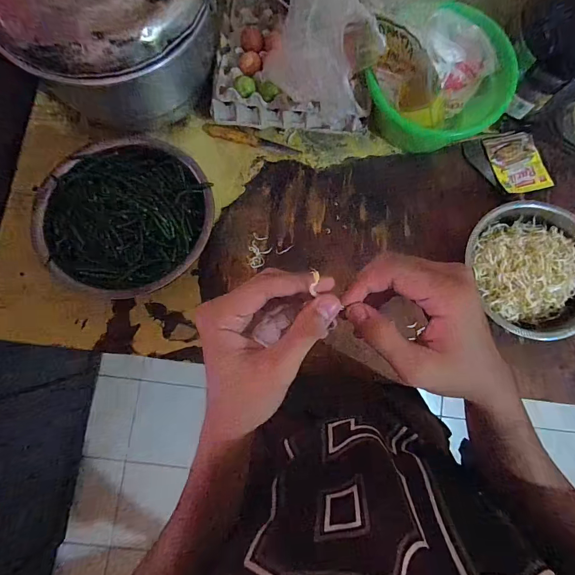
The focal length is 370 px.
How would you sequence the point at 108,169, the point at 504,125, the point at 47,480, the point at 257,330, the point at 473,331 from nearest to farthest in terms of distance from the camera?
the point at 473,331, the point at 257,330, the point at 108,169, the point at 504,125, the point at 47,480

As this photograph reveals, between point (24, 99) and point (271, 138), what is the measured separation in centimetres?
52.4

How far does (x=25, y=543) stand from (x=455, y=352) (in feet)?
5.070

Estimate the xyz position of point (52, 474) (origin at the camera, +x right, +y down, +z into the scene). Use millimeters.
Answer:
(-744, 591, 1219)

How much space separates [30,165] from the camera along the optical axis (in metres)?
0.798

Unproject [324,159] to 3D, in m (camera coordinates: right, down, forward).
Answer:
(0.082, -0.282, 0.792)

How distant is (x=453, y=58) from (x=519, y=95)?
0.154 metres

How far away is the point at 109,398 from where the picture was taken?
1508 millimetres

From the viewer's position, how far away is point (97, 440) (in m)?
1.482

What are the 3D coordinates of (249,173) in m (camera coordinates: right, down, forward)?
(-0.081, -0.250, 0.793)

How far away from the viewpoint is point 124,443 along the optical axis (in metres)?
1.521

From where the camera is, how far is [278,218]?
30.52 inches

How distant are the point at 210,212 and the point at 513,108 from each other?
65.4 cm

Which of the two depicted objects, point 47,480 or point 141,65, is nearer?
point 141,65

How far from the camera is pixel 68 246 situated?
2.131 ft

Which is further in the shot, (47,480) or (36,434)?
(47,480)

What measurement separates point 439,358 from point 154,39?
610mm

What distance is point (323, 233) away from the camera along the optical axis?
2.535ft

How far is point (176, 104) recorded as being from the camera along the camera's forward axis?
73.7cm

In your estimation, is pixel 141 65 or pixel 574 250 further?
pixel 574 250

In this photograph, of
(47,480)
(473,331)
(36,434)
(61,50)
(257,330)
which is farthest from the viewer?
(47,480)

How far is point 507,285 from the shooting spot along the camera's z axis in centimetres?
67.1

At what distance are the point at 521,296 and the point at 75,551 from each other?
1.731 metres
